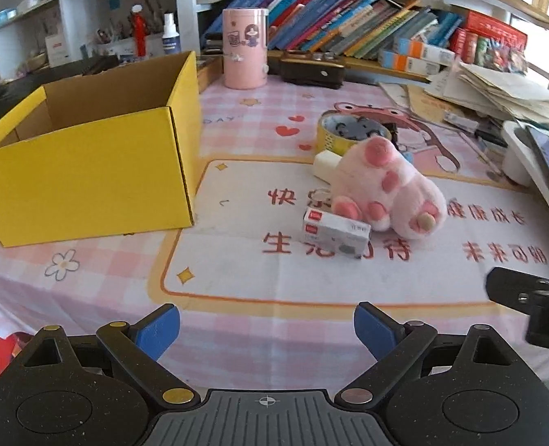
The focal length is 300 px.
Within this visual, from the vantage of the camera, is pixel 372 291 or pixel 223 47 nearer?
pixel 372 291

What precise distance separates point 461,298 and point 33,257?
1.306 ft

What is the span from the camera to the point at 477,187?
1.089ft

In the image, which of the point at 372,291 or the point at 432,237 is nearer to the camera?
the point at 372,291

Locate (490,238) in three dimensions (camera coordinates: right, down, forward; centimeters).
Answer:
(23.1, 1.5, 26.6)

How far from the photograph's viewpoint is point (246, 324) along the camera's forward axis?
20.1cm

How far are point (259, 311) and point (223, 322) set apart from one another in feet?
0.09

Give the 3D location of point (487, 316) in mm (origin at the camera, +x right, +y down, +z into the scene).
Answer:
(180, 76, 202)

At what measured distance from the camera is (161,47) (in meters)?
0.69

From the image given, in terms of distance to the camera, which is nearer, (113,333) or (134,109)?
(113,333)

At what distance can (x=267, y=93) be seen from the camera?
20.34 inches

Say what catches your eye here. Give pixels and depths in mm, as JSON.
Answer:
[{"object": "open yellow cardboard box", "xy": [84, 172], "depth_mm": 204}, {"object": "yellow tape roll", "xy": [349, 134], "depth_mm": 330}, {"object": "pink plush toy", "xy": [386, 189], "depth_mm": 227}, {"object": "small white carton", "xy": [336, 231], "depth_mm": 233}]

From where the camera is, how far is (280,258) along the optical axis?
0.24m

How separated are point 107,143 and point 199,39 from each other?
1.750 feet

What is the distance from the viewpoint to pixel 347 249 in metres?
0.24

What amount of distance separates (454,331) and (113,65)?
829 millimetres

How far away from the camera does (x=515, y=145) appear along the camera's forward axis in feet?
1.02

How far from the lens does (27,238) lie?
0.23 metres
